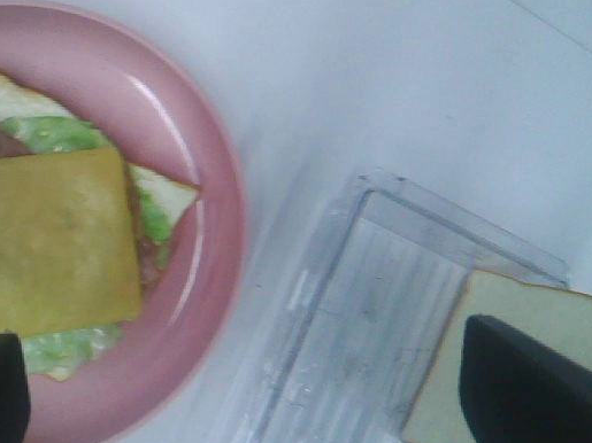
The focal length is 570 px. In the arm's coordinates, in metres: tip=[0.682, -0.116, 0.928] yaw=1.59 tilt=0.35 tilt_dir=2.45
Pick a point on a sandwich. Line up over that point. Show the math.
Sandwich: pixel (13, 222)
Going straight down, the gripper lands at: (152, 247)
Gap right in the image ≈ -0.059 m
Gap up in the image ≈ 0.014 m
Image right, in the arm's axes = (cos(yaw), sin(yaw)) = (cos(1.59), sin(1.59)) = (-0.019, 1.000)
Image up, in the arm's axes = (-sin(yaw), cos(yaw)) = (-1.000, -0.019)
Move = gap right * image right + gap up * image up = -0.059 * (-0.019, 1.000) + 0.014 * (-1.000, -0.019) = (-0.013, -0.059) m
New position = tip + move = (0.682, -0.116) + (-0.013, -0.059) = (0.669, -0.175) m
Distance to move = sqrt((-0.013)^2 + (-0.059)^2) = 0.060 m
Lined up before the move (within 0.02 m)? 0.060 >= 0.02, so no
